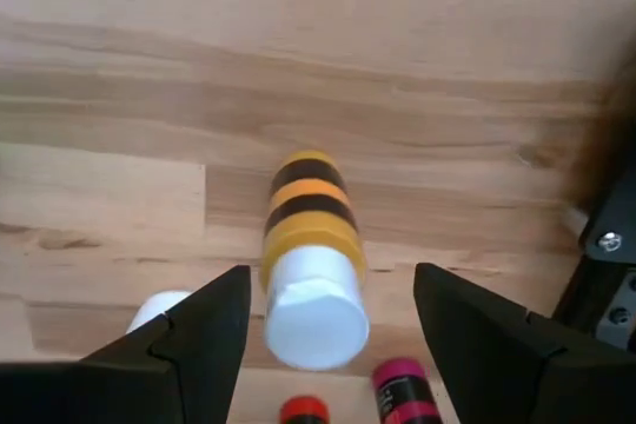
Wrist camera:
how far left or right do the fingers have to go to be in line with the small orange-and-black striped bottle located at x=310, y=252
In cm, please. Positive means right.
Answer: -0.9
